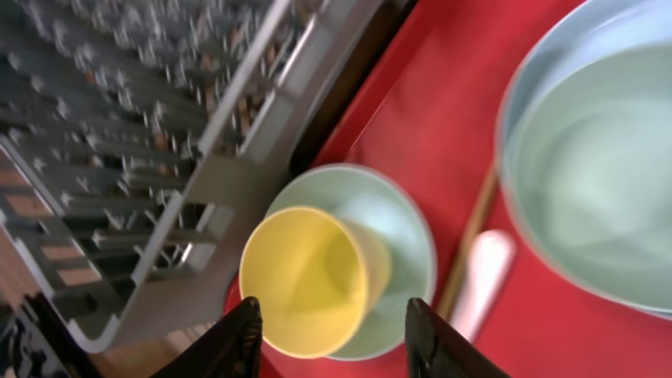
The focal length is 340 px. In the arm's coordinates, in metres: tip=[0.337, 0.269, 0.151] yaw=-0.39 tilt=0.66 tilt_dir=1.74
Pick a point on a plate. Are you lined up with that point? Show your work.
Plate: pixel (347, 189)
Where the gripper would land if lowered straight down: (414, 264)
Gap right in the image ≈ -0.042 m
Gap up in the image ≈ 0.050 m
Image right, in the arm's axes = (cos(yaw), sin(yaw)) = (cos(-0.39), sin(-0.39)) = (0.925, -0.380)
Image up, in the arm's axes = (-sin(yaw), cos(yaw)) = (0.380, 0.925)
Move = gap right * image right + gap up * image up = -0.042 * (0.925, -0.380) + 0.050 * (0.380, 0.925) = (-0.020, 0.062) m
Target = tip + move = (0.337, 0.269) + (-0.020, 0.062) = (0.317, 0.331) m
Length of the move = sqrt((-0.020)^2 + 0.062^2) = 0.065 m
Lined up (within 0.02 m)? 0.065 >= 0.02, so no
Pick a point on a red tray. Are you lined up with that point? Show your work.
Red tray: pixel (414, 131)
Where the gripper would land if lowered straight down: (414, 264)
Gap right in the image ≈ 0.000 m
Gap up in the image ≈ 0.093 m
Image right, in the arm's axes = (cos(yaw), sin(yaw)) = (cos(-0.39), sin(-0.39)) = (0.925, -0.380)
Image up, in the arm's axes = (-sin(yaw), cos(yaw)) = (0.380, 0.925)
Move = gap right * image right + gap up * image up = 0.000 * (0.925, -0.380) + 0.093 * (0.380, 0.925) = (0.035, 0.086) m
Target = tip + move = (0.337, 0.269) + (0.035, 0.086) = (0.372, 0.355) m
Length of the move = sqrt(0.035^2 + 0.086^2) = 0.093 m
Lined up (within 0.02 m)? 0.093 >= 0.02, so no
